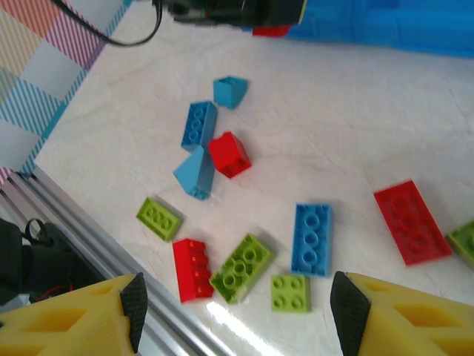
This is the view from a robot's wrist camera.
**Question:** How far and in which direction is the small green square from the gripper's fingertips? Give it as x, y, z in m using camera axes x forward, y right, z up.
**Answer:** (0.162, 0.049, -0.065)

